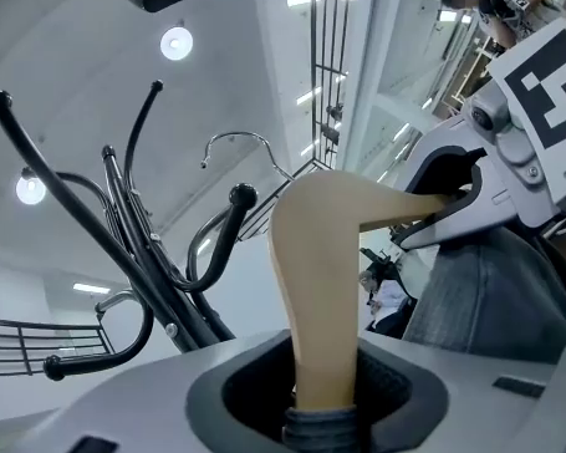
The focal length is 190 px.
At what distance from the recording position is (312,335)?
81mm

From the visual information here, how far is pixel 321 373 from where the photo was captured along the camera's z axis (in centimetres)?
7.6

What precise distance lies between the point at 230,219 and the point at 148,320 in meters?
0.13

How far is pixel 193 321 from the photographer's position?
0.16 metres

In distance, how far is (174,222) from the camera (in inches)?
210.57

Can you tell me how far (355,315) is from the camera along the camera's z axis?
3.27 inches

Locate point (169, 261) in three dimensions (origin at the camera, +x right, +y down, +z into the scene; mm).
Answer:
(-119, 35, 184)

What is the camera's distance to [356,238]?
101mm

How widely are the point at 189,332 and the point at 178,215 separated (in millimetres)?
6089

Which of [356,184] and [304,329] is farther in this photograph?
[356,184]

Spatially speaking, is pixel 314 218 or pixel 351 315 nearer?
pixel 351 315

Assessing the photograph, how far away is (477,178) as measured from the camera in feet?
0.30

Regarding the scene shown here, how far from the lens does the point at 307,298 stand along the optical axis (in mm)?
88

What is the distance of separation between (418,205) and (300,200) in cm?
8.9

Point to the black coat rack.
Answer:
(120, 220)

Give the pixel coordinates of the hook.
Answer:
[241, 133]

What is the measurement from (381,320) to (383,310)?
140 mm

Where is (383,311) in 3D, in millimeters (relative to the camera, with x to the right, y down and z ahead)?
(967, 836, 1553)
